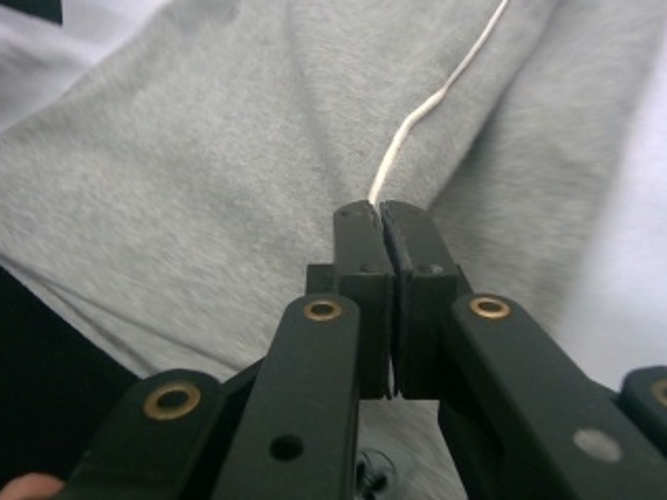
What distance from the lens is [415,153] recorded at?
0.162 m

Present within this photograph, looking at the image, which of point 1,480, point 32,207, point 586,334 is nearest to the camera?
point 586,334

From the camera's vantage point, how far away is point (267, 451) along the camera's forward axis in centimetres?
5.0

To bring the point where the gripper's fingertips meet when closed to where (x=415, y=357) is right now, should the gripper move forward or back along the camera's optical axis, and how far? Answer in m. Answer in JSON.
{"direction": "back", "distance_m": 0.030}

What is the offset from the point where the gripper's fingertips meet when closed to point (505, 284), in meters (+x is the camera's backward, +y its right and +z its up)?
(-0.038, 0.046, -0.005)

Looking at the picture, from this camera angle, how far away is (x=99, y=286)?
0.534 feet

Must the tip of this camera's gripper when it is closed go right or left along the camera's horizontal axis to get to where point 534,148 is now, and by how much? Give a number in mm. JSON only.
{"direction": "right", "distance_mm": 66}

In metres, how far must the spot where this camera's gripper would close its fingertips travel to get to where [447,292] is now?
0.033

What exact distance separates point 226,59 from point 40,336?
0.475 feet

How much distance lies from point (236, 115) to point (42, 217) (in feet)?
0.287

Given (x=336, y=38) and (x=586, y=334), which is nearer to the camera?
(x=586, y=334)

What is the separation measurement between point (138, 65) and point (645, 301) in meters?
0.232

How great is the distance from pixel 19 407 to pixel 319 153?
0.482 ft

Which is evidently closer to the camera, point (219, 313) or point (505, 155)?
point (219, 313)

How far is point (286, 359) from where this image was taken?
2.52 inches

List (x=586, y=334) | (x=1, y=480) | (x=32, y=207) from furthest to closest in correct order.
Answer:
(x=32, y=207) > (x=1, y=480) > (x=586, y=334)

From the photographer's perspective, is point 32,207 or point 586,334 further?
point 32,207

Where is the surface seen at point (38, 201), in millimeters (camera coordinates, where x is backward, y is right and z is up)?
(-185, -119, 20)

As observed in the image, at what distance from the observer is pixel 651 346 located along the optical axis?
0.132m

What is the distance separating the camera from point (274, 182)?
172mm

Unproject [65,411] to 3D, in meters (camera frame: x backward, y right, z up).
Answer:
(-0.166, -0.097, -0.059)

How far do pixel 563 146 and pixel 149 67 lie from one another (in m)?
0.189

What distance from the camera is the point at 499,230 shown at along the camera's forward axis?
0.161 m

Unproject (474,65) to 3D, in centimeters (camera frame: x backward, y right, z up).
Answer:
(-18.3, 5.7, 7.5)

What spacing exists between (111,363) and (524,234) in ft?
0.517

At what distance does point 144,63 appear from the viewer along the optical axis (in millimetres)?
219

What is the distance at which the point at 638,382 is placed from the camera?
0.190ft
